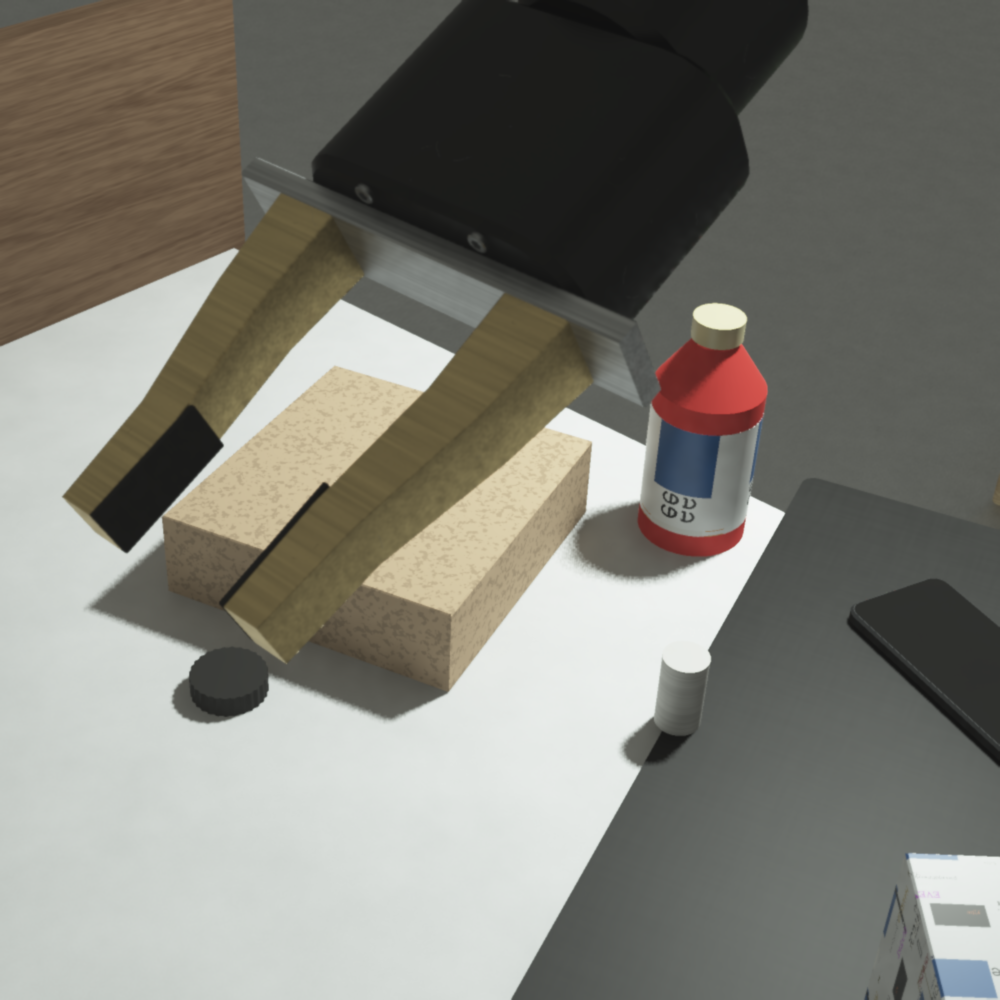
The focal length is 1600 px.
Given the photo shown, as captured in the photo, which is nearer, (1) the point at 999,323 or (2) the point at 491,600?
(2) the point at 491,600

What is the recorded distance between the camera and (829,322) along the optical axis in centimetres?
315.0

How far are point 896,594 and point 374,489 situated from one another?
662mm

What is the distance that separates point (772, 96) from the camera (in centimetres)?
411.9

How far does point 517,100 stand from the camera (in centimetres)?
34.5

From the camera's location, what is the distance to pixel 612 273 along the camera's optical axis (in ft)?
1.083

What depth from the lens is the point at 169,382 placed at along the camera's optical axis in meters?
0.349

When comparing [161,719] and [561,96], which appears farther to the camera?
[161,719]

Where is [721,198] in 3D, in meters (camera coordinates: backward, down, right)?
(-0.350, -0.066, 0.048)

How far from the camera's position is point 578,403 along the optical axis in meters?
2.864

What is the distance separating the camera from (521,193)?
1.078 feet

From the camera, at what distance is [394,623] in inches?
33.29

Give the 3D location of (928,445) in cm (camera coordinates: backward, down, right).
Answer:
(-280.2, -9.5, 74.8)

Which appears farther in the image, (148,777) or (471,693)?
(471,693)

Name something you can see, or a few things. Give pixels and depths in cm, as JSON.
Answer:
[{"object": "box", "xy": [423, 582], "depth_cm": 84.5}, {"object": "cap", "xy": [229, 681], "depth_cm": 83.7}]

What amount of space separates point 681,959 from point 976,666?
0.266m

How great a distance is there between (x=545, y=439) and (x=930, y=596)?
0.242m

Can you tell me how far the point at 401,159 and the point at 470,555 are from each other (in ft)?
1.741
